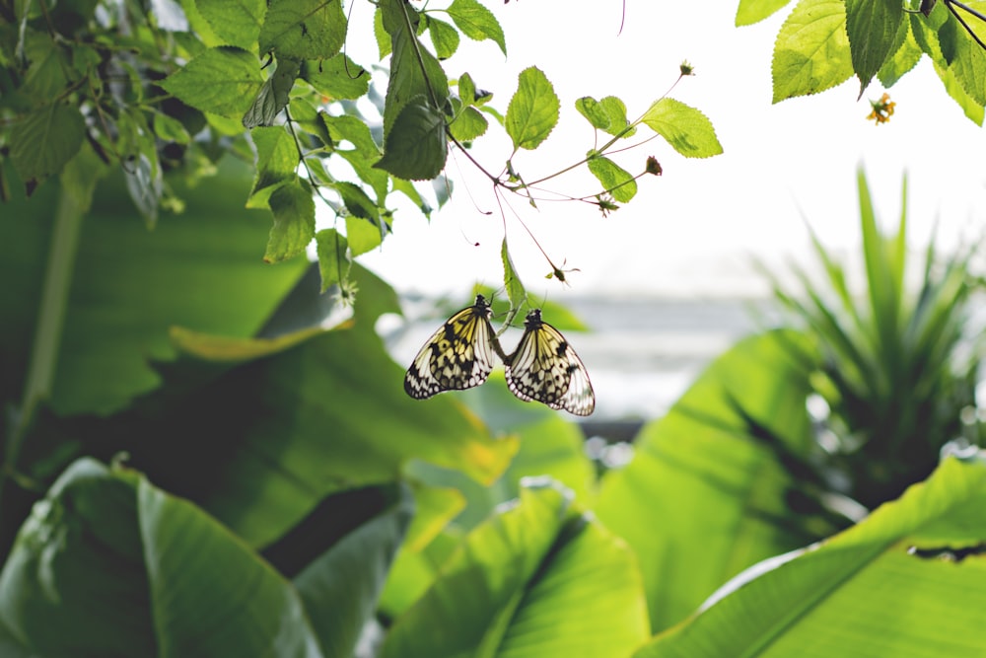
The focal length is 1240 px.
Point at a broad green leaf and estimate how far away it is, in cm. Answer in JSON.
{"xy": [717, 476], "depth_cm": 133.4}
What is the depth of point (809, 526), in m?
1.317
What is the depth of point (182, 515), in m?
0.840
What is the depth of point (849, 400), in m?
1.421
